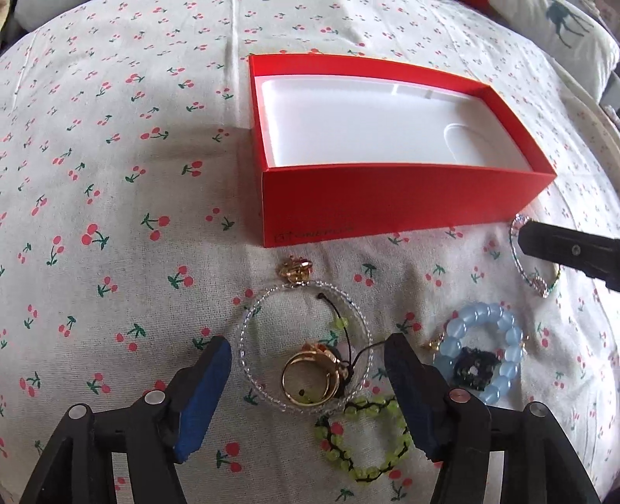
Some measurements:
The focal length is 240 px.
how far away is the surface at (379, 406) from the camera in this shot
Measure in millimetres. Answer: Somewhere near 119 mm.
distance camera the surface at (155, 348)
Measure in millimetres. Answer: I'd say 110 mm.
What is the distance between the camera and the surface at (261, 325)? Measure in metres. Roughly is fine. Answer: Depth: 0.13 m.
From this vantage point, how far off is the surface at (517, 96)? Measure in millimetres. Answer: I'd estimate 276 mm.
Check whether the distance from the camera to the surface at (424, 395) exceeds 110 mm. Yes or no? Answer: no
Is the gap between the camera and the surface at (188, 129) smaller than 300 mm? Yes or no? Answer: yes
